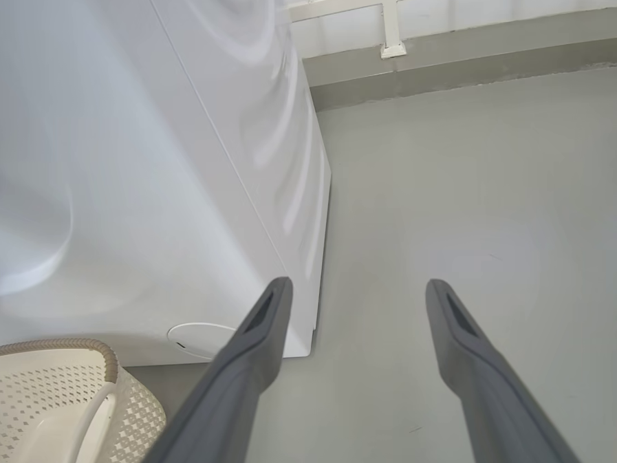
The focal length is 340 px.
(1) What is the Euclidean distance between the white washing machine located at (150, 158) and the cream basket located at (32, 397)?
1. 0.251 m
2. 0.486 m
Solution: 2
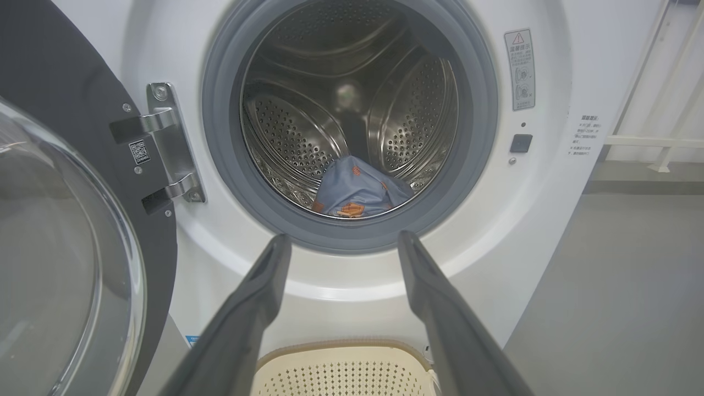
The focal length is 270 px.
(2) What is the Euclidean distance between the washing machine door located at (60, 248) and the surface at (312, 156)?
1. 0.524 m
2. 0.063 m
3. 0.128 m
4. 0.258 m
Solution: 1
